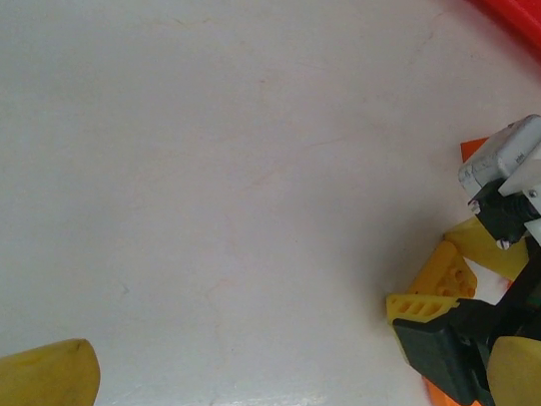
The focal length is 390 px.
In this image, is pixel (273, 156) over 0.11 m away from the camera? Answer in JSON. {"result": true}
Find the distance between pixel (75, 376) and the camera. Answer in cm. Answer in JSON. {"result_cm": 8.7}
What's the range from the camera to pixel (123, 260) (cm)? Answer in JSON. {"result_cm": 18.3}
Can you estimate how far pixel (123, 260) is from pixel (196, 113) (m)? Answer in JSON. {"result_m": 0.081}
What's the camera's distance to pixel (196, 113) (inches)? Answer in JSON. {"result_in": 8.0}
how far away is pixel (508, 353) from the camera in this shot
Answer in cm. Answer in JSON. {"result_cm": 8.3}
